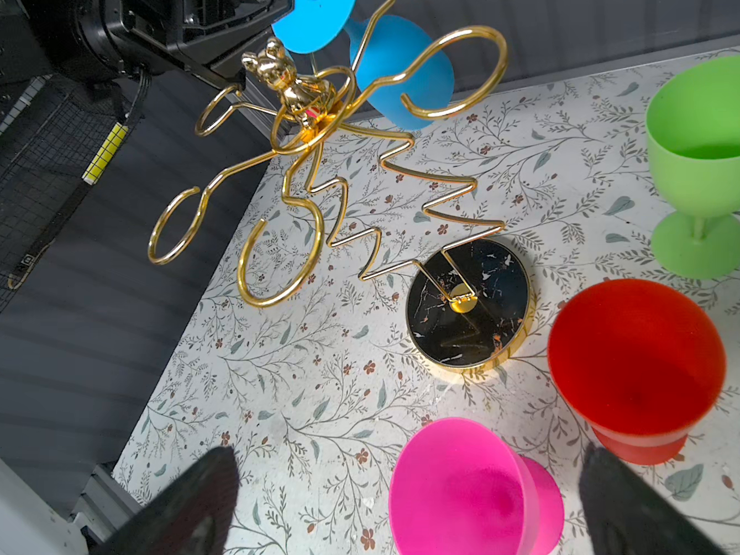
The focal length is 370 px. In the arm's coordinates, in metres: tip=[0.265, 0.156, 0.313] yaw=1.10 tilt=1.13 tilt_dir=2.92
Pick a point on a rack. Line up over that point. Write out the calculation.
Rack: pixel (463, 309)
Going straight down, the gripper lands at: (578, 517)
Gap right in the picture ~ -0.078 m
Gap up in the picture ~ 0.187 m
Picture right, in the arm's axes = (cos(yaw), sin(yaw)) = (cos(1.10), sin(1.10)) = (0.454, 0.891)
Picture up, in the arm's axes = (-sin(yaw), cos(yaw)) = (-0.891, 0.454)
Move = gap right * picture right + gap up * picture up = -0.078 * (0.454, 0.891) + 0.187 * (-0.891, 0.454) = (-0.202, 0.015) m
New position = tip + move = (0.265, 0.156) + (-0.202, 0.015) = (0.063, 0.171) m
Length of the move = sqrt((-0.202)**2 + 0.015**2) = 0.203 m
Lined up to begin with (within 0.02 m)? 0.203 >= 0.02, so no
